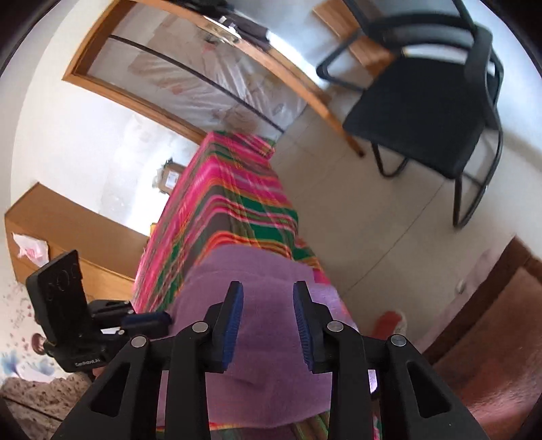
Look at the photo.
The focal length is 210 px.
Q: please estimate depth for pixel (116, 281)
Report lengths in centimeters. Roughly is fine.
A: Its depth is about 119cm.
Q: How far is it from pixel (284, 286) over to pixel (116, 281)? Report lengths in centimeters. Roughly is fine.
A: roughly 155cm
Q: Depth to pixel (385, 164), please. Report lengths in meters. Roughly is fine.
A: It's about 0.85m away.
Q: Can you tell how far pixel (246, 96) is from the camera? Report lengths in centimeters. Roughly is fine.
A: About 149cm.
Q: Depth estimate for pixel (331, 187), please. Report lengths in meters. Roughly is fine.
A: I'd estimate 1.08m.
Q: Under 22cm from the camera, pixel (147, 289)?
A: no
